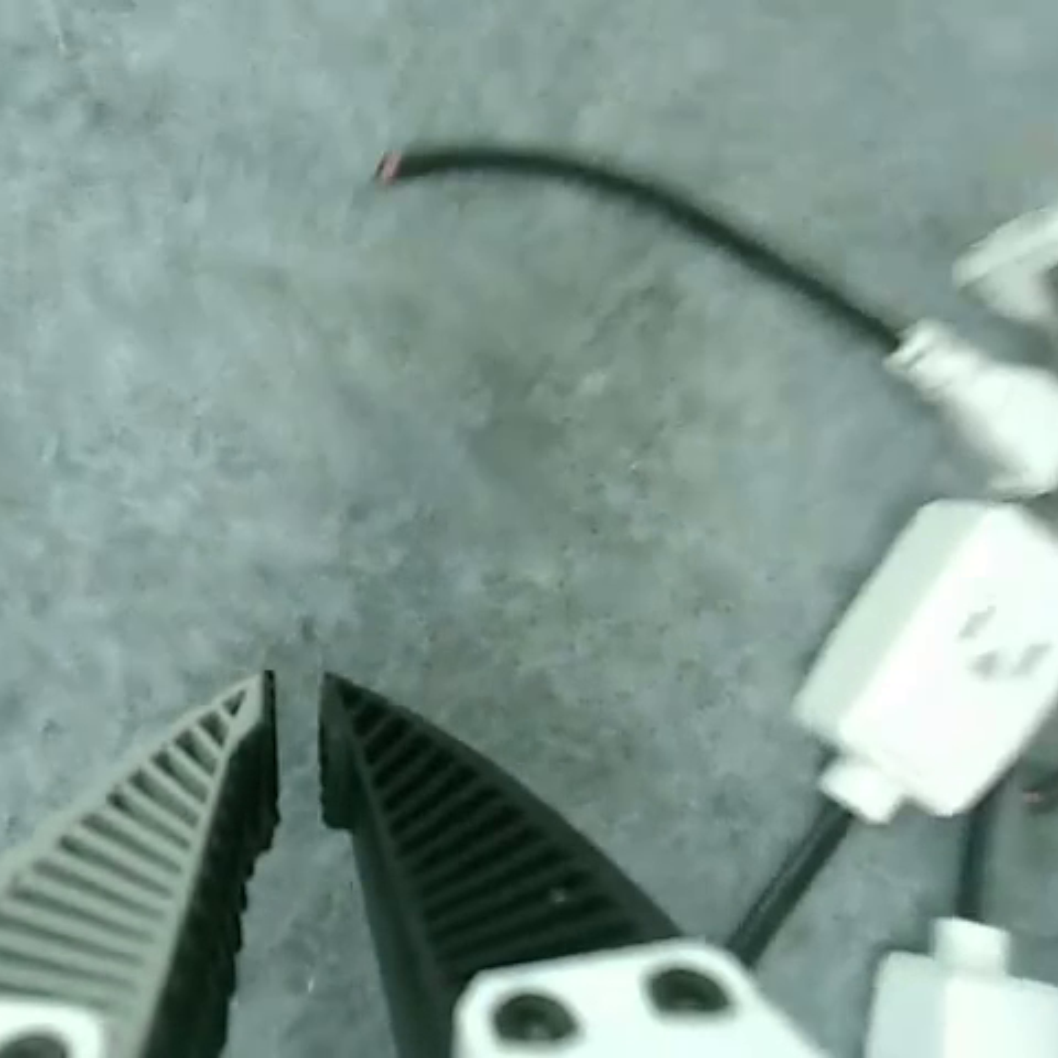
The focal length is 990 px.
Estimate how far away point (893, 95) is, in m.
0.214
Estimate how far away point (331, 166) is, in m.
0.175
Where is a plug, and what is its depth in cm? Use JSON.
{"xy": [957, 649], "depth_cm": 16.6}
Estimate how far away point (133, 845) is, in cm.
9.5
